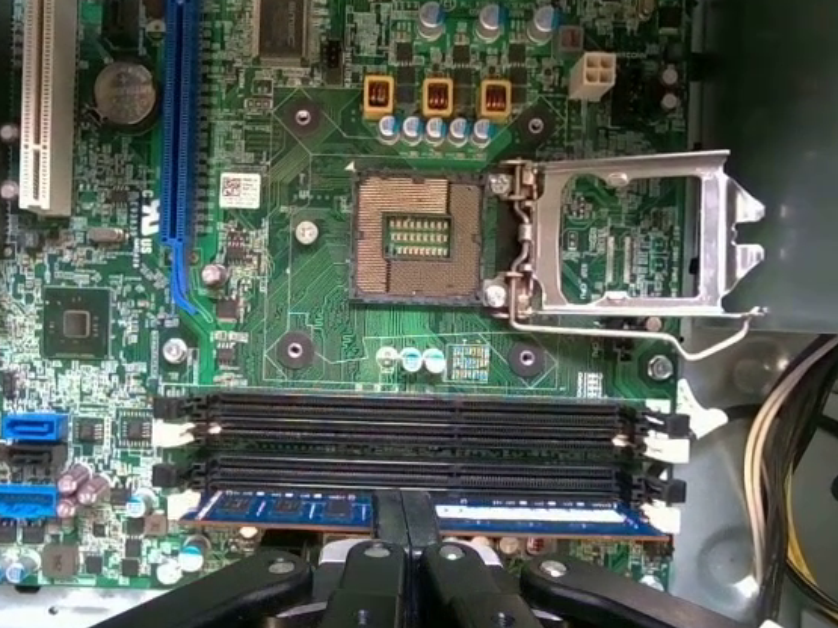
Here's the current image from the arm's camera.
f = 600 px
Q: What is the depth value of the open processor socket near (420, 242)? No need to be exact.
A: 192 millimeters.
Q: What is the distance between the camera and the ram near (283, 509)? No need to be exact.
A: 177 millimeters.
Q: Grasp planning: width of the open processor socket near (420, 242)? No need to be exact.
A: 40 millimeters.
